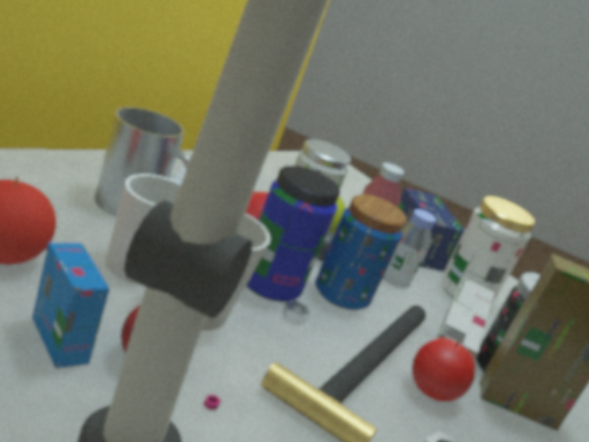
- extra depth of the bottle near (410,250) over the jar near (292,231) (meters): 0.16
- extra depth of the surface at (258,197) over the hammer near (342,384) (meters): 0.19
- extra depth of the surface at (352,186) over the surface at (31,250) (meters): 0.55
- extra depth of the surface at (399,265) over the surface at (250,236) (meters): 0.20
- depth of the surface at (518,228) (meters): 0.89
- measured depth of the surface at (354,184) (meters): 1.22
